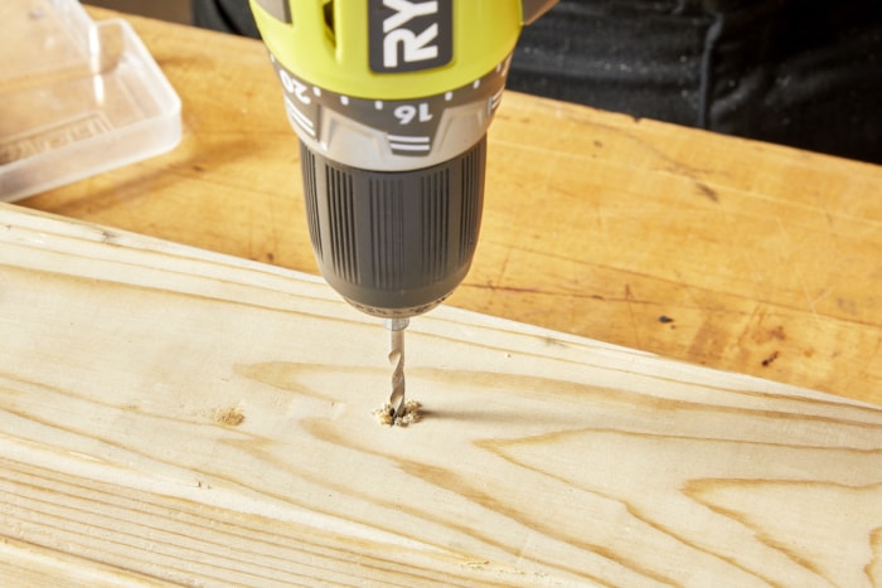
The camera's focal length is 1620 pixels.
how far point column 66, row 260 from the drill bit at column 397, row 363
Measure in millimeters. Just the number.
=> 119
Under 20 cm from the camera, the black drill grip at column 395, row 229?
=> nope
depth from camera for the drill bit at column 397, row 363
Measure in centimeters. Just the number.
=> 44.3
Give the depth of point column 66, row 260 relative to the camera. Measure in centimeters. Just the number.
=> 49.6
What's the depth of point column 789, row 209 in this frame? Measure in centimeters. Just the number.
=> 55.1
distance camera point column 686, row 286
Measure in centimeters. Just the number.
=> 52.5
